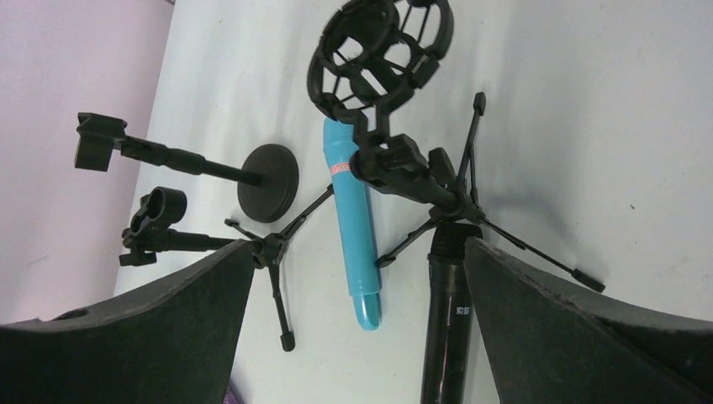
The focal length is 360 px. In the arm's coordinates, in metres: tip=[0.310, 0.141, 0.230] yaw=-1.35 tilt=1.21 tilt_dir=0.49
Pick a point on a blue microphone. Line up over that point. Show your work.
Blue microphone: pixel (340, 147)
Going straight down, the gripper lands at: (498, 270)
Offset right in the image ≈ -0.141 m
Offset up in the image ≈ 0.132 m
Image right, in the arm's axes = (cos(yaw), sin(yaw)) = (cos(-1.35), sin(-1.35)) = (0.219, -0.976)
Image up, in the arm's axes = (-sin(yaw), cos(yaw)) = (0.976, 0.219)
Move = offset right × image right + offset up × image up = -0.141 × (0.219, -0.976) + 0.132 × (0.976, 0.219) = (0.098, 0.167) m
Goal = tip + move = (0.310, 0.141) + (0.098, 0.167) = (0.408, 0.308) m
Distance to move = √(0.098² + 0.167²) = 0.194 m
Lined up already (within 0.02 m)? 0.194 ≥ 0.02, so no
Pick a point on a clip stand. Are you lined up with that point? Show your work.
Clip stand: pixel (266, 178)
Going straight down, the gripper lands at: (498, 270)
Offset right in the image ≈ -0.285 m
Offset up in the image ≈ 0.129 m
Image right, in the arm's axes = (cos(yaw), sin(yaw)) = (cos(-1.35), sin(-1.35)) = (0.219, -0.976)
Image up, in the arm's axes = (-sin(yaw), cos(yaw)) = (0.976, 0.219)
Move = offset right × image right + offset up × image up = -0.285 × (0.219, -0.976) + 0.129 × (0.976, 0.219) = (0.063, 0.306) m
Goal = tip + move = (0.310, 0.141) + (0.063, 0.306) = (0.373, 0.447) m
Distance to move = √(0.063² + 0.306²) = 0.312 m
Lined up (within 0.02 m)? 0.312 ≥ 0.02, so no
